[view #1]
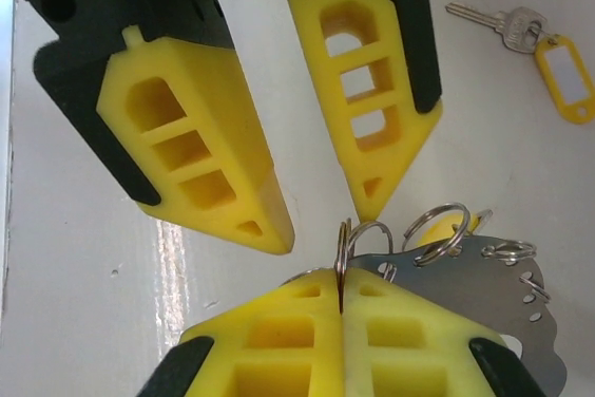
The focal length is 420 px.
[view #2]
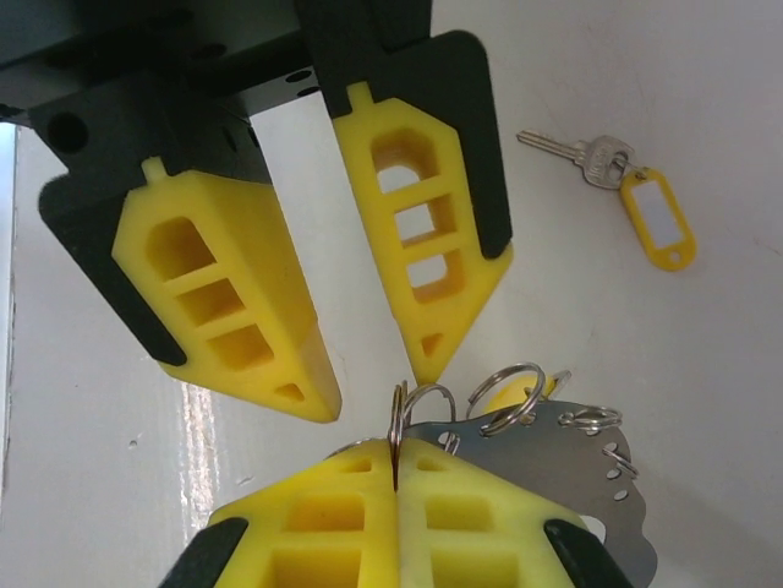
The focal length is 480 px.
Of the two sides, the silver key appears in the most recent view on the right.
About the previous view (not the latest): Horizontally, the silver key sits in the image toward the right.
